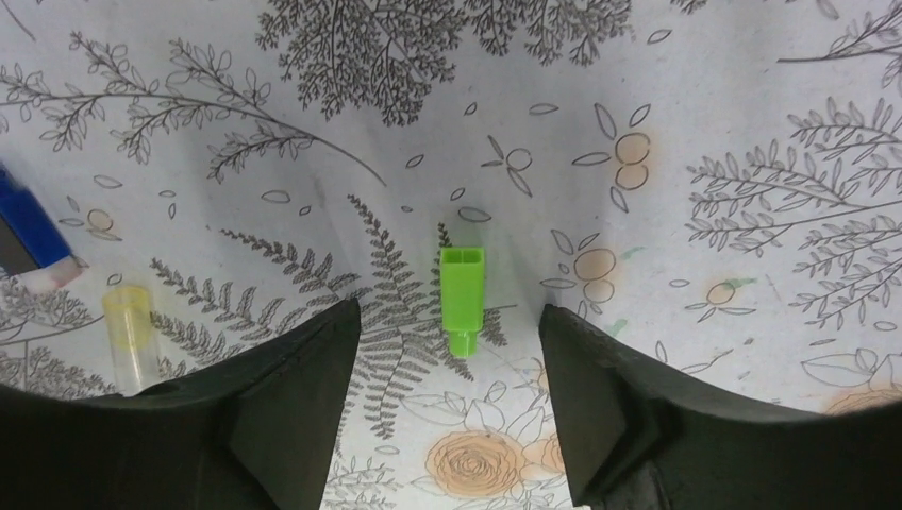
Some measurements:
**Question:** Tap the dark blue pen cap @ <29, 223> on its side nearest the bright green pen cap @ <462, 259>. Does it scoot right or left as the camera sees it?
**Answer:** left

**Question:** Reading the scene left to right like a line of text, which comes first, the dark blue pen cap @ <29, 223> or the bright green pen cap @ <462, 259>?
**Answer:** the dark blue pen cap

